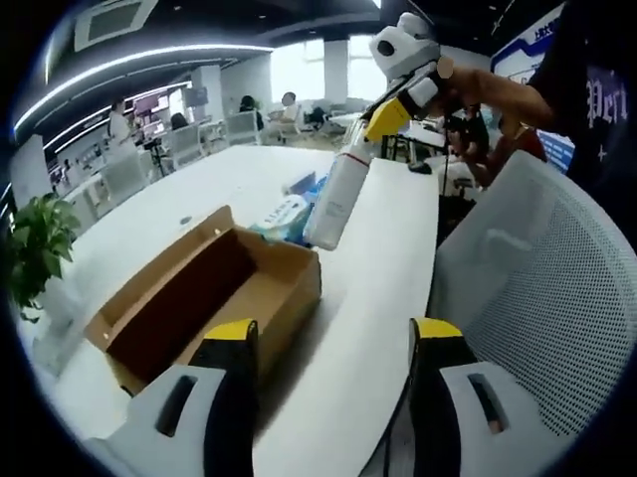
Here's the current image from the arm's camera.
distance from camera to the white bottle: 17 centimeters.
the white bottle width: 3 centimeters.
